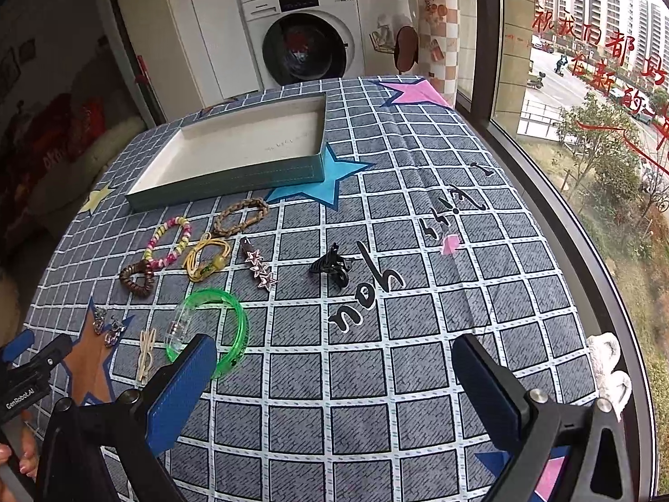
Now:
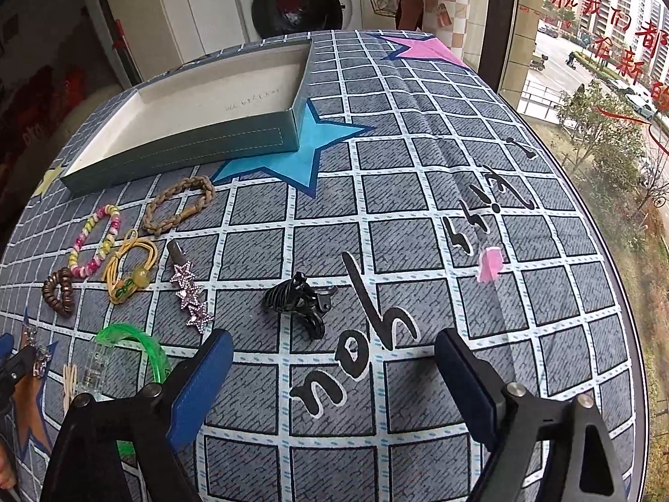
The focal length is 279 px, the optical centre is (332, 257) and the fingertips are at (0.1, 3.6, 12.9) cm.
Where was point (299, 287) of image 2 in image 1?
[332, 257]
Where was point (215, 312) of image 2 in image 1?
[278, 279]
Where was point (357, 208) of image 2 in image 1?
[365, 216]
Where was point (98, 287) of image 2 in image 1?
[177, 273]
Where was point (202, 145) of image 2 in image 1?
[252, 177]
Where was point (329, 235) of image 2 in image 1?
[348, 232]
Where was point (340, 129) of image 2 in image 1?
[351, 165]
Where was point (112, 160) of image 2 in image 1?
[174, 185]
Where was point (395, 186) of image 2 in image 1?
[388, 202]
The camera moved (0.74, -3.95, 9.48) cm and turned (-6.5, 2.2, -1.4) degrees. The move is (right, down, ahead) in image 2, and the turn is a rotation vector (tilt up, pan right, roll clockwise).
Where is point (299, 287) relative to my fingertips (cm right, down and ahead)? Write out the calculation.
Match in image 1: (332, 257)
Lens distortion: small
Without the rotation = (332, 257) rotated by (6.5, -2.2, 1.4) degrees = (322, 225)
Disparity in y = 225 - 287 = -62 px
Pixels from centre = 225 - 257 = -32 px
Depth = (focal length · move down - pixels from centre · move ahead) / disparity = (279 · (-3.95) - (-32) · 9.48) / (-62) = (-1102.05 - (-303.36)) / (-62) = -798.69 / (-62) = 12.9 cm
Right of the camera = (x - centre x) · depth / focal length = (299 - 332) · 12.9 / 279 = -1.5 cm
Down from the camera = (y - centre y) · depth / focal length = (287 - 257) · 12.9 / 279 = 1.4 cm
From the fingertips = (right, down, depth) - fingertips = (-1.5, 1.4, 12.9) - (0.1, 3.6, 12.9) = (-1.6, -2.2, 0.0) cm
Would closing now pinch that exact spot? no
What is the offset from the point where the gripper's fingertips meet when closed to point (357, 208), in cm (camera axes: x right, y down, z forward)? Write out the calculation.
Match in image 1: (365, 216)
Lens distortion: small
Without the rotation = (365, 216) rotated by (6.5, -2.2, 1.4) degrees = (356, 184)
Disparity in y = 184 - 208 = -24 px
Pixels from centre = 184 - 257 = -73 px
Depth = (focal length · move down - pixels from centre · move ahead) / disparity = (279 · (-3.95) - (-73) · 9.48) / (-24) = (-1102.05 - (-692.04)) / (-24) = -410.01 / (-24) = 17.1 cm
Right of the camera = (x - centre x) · depth / focal length = (357 - 332) · 17.1 / 279 = 1.5 cm
Down from the camera = (y - centre y) · depth / focal length = (208 - 257) · 17.1 / 279 = -3.0 cm
From the fingertips = (right, down, depth) - fingertips = (1.5, -3.0, 17.1) - (0.1, 3.6, 12.9) = (1.4, -6.6, 4.2) cm
Would closing now pinch that exact spot? no
